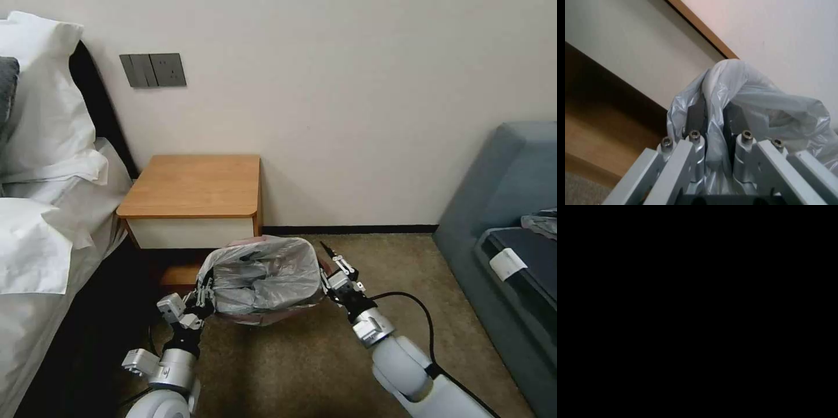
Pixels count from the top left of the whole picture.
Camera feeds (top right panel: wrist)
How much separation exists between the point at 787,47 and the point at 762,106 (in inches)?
22.66

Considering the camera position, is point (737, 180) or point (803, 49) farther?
point (803, 49)

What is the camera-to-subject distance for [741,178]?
0.098 meters

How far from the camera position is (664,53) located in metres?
0.256

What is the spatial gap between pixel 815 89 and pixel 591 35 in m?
0.865

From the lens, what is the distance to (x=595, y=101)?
487mm

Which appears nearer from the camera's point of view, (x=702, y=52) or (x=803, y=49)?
(x=702, y=52)

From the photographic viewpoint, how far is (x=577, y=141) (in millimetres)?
372

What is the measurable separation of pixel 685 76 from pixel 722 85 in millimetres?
160

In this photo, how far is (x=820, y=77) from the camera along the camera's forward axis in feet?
2.152

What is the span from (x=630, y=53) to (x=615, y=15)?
0.050 meters

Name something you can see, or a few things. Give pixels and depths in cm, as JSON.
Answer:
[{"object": "bag", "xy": [747, 94], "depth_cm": 14.4}]

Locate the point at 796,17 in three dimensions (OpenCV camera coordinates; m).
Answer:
(0.390, -0.263, 0.568)

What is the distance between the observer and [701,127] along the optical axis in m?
0.106

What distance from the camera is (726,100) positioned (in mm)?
123

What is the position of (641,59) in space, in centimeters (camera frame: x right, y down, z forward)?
(-11.1, -6.1, 25.7)

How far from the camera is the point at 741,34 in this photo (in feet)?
1.894

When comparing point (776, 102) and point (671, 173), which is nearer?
point (671, 173)
